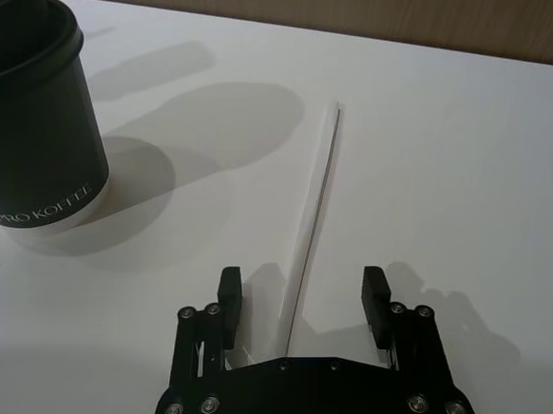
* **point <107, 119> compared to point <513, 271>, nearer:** point <513, 271>
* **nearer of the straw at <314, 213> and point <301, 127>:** the straw at <314, 213>
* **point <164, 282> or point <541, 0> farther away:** point <541, 0>
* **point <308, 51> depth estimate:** 13.5 in
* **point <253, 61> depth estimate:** 12.9 in
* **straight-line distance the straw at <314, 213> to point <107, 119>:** 6.6 in
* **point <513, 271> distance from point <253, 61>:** 10.0 in
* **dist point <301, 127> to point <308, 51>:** 4.5 in
